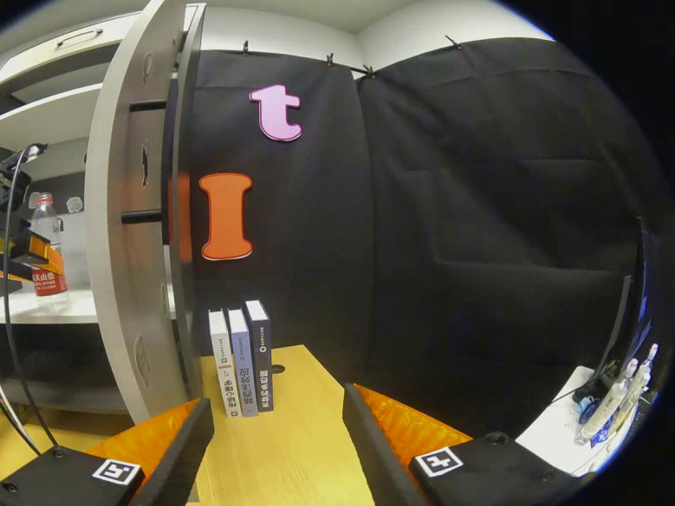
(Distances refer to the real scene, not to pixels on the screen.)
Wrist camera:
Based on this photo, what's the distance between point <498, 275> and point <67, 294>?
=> 1.045 metres
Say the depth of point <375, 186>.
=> 1.038 metres
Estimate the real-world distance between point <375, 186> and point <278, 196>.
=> 0.378 metres
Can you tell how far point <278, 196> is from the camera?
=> 0.897 metres
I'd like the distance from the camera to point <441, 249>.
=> 0.877 metres
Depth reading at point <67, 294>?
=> 0.298 metres
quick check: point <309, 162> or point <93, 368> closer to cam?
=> point <93, 368>
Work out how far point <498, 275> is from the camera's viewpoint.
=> 0.737 metres
